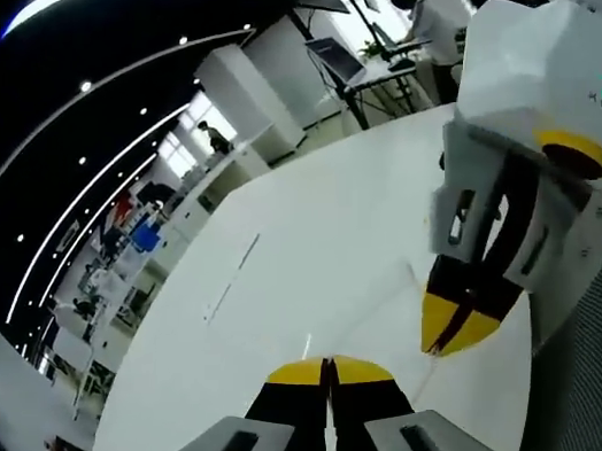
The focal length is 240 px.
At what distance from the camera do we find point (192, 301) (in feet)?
2.090

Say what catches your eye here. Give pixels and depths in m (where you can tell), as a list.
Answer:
- clear resealable bag (379, 302)
- white table (248, 302): 0.460 m

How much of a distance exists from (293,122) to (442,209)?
5.023 meters

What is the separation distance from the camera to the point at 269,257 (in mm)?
535

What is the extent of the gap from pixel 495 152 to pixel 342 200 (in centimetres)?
44.6

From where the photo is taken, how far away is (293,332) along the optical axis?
33.6cm

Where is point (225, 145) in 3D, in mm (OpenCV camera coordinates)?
(-1469, -1564, 4398)

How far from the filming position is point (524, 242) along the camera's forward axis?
78 millimetres

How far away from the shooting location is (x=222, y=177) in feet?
11.221

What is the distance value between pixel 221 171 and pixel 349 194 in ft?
9.352

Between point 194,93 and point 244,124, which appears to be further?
point 194,93

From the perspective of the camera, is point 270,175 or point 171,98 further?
point 171,98

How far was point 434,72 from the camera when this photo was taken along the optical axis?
65.19 inches

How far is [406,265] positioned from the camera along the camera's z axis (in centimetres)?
30.1

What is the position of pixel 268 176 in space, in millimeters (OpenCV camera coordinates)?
(-147, -220, 1064)

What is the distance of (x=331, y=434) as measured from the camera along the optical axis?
0.187 meters

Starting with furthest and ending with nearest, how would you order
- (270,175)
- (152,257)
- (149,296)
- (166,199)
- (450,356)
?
(166,199), (149,296), (152,257), (270,175), (450,356)

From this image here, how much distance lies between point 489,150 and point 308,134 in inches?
202.31
